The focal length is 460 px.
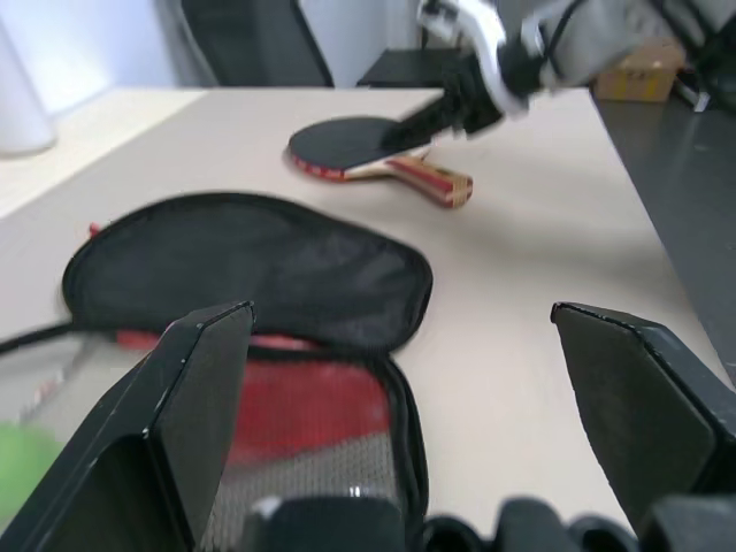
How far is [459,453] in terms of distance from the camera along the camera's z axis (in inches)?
8.49

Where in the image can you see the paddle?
(355, 143)

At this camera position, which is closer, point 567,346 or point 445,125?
point 567,346

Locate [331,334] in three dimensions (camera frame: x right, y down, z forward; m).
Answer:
(-0.021, 0.033, 0.274)

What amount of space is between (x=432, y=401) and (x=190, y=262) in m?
0.21

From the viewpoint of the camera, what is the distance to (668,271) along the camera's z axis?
323 millimetres

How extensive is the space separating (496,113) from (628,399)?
310mm

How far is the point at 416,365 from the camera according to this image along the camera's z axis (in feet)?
0.85

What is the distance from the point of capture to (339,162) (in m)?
0.45

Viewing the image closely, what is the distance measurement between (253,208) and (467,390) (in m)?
0.26

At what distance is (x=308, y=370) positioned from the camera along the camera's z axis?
0.24 metres

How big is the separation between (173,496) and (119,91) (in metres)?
0.88

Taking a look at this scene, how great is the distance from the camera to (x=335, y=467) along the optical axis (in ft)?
0.69

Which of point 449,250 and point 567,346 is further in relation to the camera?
point 449,250

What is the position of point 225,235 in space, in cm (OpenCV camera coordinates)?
(-11.6, -3.5, 37.3)

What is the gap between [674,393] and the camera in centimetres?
6.5

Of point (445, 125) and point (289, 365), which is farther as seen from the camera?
point (445, 125)

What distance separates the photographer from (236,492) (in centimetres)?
20.2
